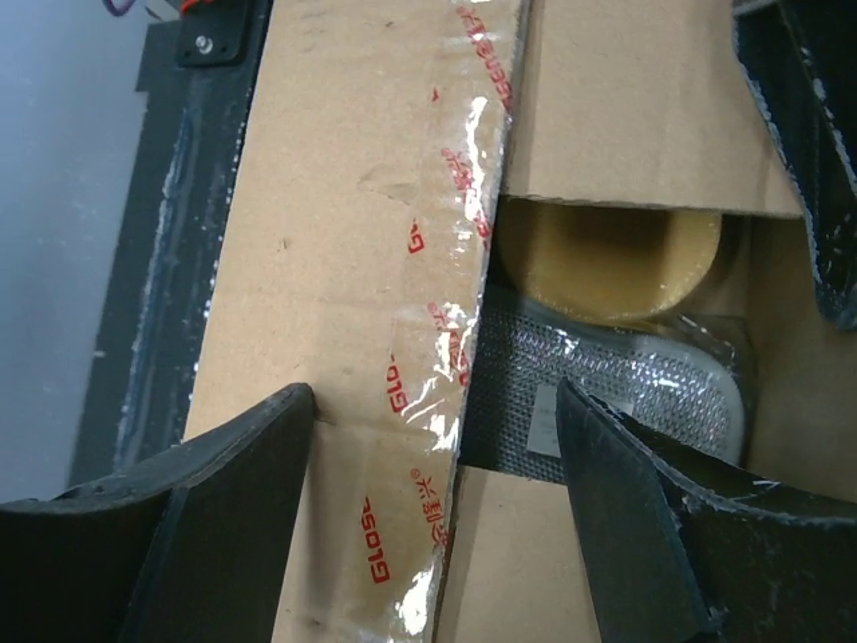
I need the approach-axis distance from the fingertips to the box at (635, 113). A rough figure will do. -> 5 cm
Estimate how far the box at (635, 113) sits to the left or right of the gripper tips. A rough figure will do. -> Right 5 cm
